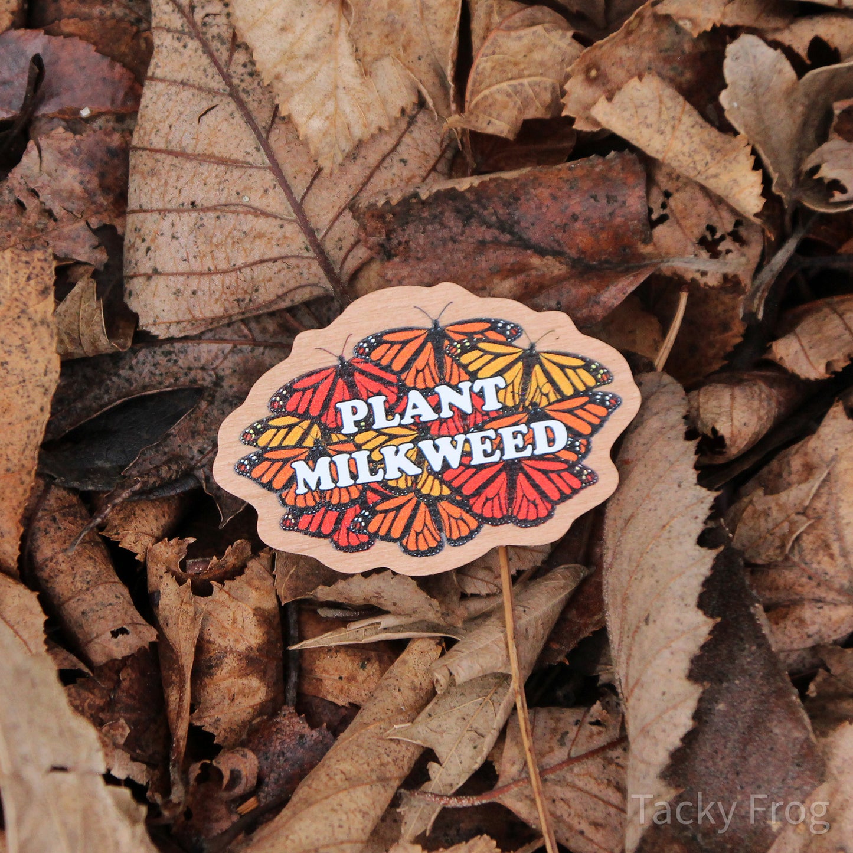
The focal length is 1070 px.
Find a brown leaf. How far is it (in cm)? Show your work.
Position in the image: (520, 235)
Edge pixels: (364, 235), (648, 233)
Size in pixels = √((648 − 364)² + (235 − 233)²) = 284 px
Actual size ≈ 5.0 cm
Distance from the camera = focal length × actual size ÷ size in pixels = 1070 × 5.0 ÷ 284 = 18.8 cm
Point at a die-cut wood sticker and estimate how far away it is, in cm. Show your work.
Position in the image: (428, 431)
Edge pixels: (213, 469), (636, 394)
Size in pixels = √((636 − 213)² + (469 − 394)²) = 430 px
Actual size ≈ 7.6 cm
Distance from the camera = focal length × actual size ÷ size in pixels = 1070 × 7.6 ÷ 430 = 18.9 cm
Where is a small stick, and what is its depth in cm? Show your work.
Position in the image: (672, 330)
Edge pixels: (659, 371), (686, 285)
Size in pixels = √((686 − 659)² + (371 − 285)²) = 90 px
Actual size ≈ 1.6 cm
Distance from the camera = focal length × actual size ÷ size in pixels = 1070 × 1.6 ÷ 90 = 19.0 cm
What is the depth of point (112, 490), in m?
0.201
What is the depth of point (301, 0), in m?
0.196
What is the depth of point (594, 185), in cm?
18.7
